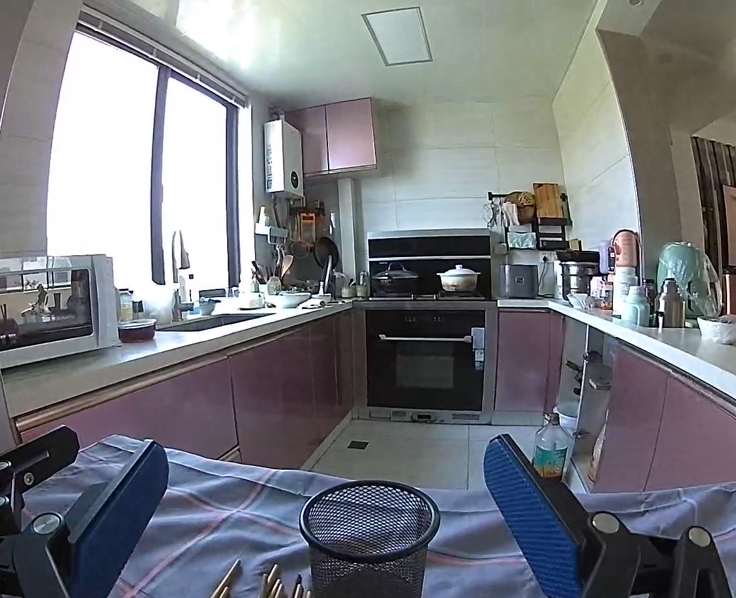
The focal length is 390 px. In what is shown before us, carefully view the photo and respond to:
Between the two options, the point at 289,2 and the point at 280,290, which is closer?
the point at 289,2

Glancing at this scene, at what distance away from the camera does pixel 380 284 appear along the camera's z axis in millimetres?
2660

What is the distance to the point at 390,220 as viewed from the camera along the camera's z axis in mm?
3020

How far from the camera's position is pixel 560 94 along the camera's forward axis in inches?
91.47

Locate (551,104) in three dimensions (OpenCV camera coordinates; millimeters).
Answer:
(1496, -1569, 2592)

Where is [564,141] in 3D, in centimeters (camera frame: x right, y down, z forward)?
(148.5, -118.9, 248.3)

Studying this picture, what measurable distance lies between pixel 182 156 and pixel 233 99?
62.1 centimetres

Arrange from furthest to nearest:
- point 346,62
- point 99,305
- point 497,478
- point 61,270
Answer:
1. point 346,62
2. point 99,305
3. point 61,270
4. point 497,478

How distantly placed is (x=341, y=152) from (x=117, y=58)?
1.760m

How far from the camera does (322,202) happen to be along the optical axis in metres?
3.095

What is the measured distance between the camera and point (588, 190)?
213.0 centimetres

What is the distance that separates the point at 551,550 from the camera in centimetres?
6.9

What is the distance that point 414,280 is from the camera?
260.4 cm

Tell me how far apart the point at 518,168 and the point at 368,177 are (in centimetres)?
119.2

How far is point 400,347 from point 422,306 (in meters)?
0.305

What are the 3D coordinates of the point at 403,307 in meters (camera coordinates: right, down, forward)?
(0.222, 0.053, 2.453)

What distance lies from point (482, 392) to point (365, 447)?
32.63 inches

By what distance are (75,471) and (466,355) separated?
2254 millimetres

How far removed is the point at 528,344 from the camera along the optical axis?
2.261 meters

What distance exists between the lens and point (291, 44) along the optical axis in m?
1.873

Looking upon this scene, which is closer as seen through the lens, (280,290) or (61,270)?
(61,270)

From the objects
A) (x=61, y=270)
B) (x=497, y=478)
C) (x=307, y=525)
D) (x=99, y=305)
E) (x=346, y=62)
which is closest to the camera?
(x=497, y=478)

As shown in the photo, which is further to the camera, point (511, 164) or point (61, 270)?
point (511, 164)
